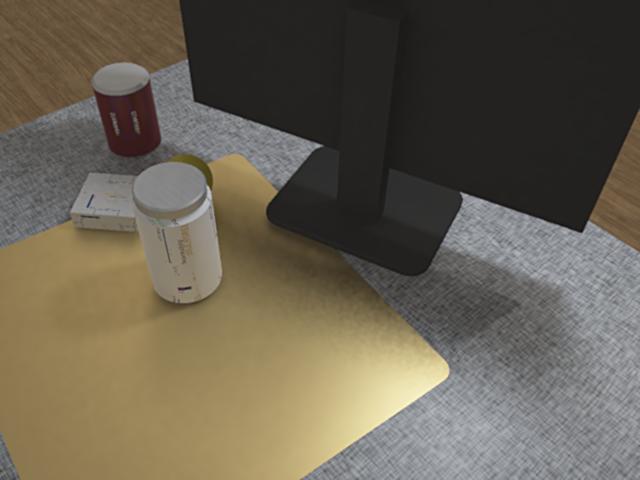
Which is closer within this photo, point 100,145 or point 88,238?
point 88,238

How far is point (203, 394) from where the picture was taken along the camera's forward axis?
2.112 ft

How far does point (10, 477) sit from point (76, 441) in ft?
0.20

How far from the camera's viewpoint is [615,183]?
2008 mm

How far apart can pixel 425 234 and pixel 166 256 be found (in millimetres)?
317

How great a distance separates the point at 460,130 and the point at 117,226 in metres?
0.42

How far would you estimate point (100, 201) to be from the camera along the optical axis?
2.606 feet

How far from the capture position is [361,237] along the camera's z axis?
2.572 ft

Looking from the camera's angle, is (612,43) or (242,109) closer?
(612,43)

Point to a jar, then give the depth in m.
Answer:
(177, 231), 0.633 m

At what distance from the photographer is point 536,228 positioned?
2.677 ft

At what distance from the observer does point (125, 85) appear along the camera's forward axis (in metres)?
0.82

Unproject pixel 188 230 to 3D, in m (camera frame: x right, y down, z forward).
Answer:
(-0.131, -0.009, 0.638)

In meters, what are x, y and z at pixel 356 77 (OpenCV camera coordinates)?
(0.038, -0.169, 0.669)

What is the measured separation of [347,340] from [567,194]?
278mm

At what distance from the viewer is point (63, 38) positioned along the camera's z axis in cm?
253.8

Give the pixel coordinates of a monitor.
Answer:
(424, 108)

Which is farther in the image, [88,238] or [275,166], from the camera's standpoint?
[275,166]

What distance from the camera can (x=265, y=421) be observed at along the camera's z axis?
625 mm
